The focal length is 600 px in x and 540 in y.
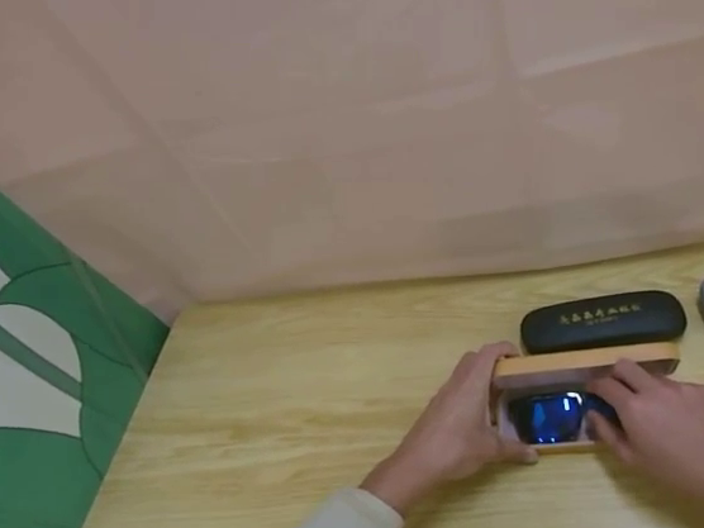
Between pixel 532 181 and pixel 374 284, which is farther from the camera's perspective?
pixel 374 284

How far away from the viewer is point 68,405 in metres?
0.626

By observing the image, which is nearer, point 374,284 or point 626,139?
point 626,139

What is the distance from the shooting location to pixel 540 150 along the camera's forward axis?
535mm

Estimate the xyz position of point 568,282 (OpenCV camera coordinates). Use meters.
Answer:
(0.245, 0.023, 0.656)

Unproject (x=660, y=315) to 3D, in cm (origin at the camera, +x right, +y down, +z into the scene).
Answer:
(29.7, 5.6, 54.4)

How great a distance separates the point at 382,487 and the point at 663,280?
382 millimetres

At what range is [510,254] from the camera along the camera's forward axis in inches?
25.86

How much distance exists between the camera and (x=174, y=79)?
523mm

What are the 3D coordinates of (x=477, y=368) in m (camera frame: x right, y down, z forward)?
(0.105, 0.097, 0.490)

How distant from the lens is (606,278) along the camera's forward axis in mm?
641

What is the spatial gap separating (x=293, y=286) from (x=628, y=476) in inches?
17.92

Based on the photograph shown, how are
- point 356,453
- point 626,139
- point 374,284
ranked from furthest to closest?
1. point 374,284
2. point 356,453
3. point 626,139

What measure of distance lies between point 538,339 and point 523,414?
8.5 cm

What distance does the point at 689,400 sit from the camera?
0.399 m

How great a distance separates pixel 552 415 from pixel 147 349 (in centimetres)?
48.7

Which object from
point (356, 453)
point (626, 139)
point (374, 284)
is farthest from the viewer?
point (374, 284)

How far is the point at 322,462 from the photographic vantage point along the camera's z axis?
58.8cm

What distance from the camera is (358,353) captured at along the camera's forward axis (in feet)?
2.208

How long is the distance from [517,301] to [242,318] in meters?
0.342

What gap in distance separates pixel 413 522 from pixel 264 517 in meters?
0.139

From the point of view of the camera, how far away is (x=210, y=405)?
27.06 inches
